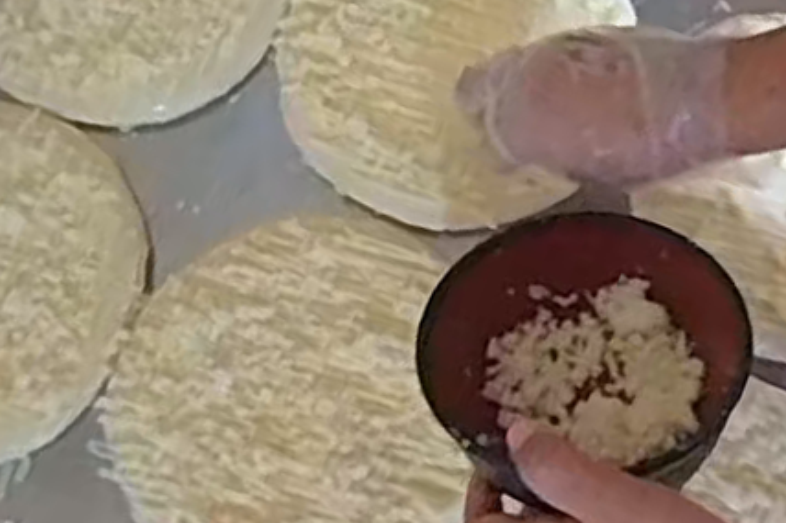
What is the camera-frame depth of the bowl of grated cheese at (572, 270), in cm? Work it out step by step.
Opposite edges: (416, 359), (752, 359)
Real size across the view ≈ 15.9 cm
Apparent size = 752 - 416 = 336 px
Focal length ≈ 1160 px
Distance = focal length * real size / apparent size = 1160 * 15.9 / 336 = 54.9 cm
